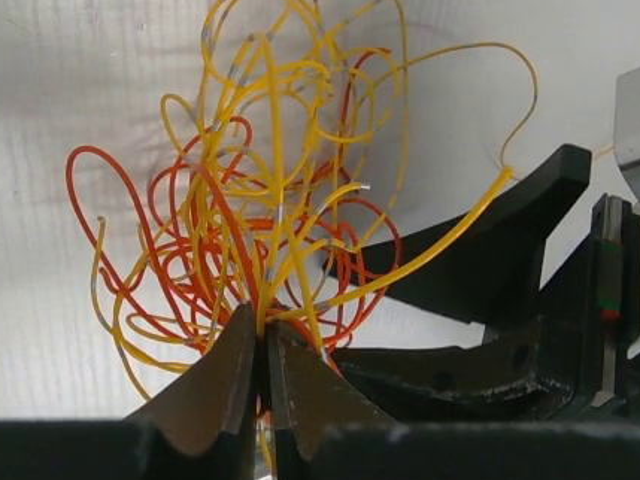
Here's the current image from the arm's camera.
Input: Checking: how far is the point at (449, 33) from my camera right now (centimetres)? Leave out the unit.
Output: 26.6
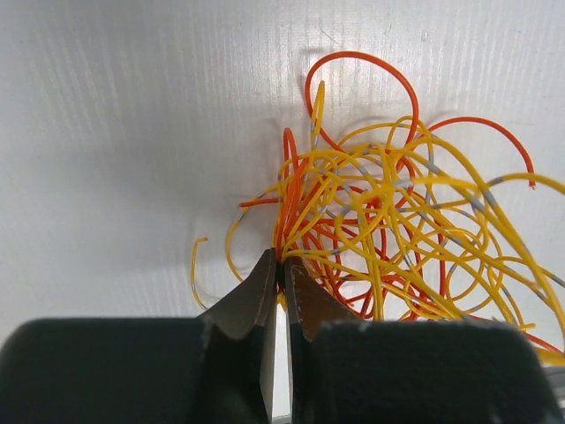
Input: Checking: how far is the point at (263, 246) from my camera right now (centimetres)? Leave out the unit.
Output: 15.9
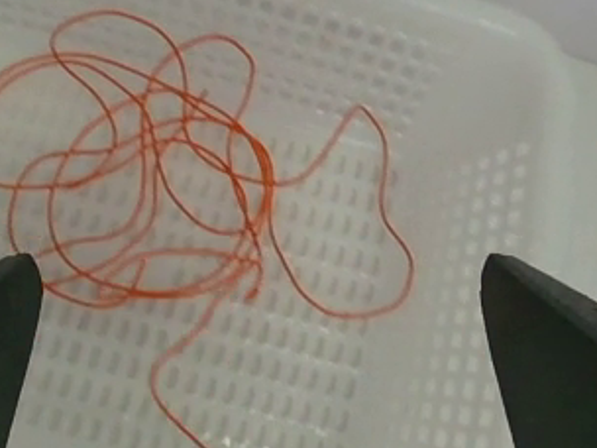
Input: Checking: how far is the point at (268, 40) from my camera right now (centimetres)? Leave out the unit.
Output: 37.0
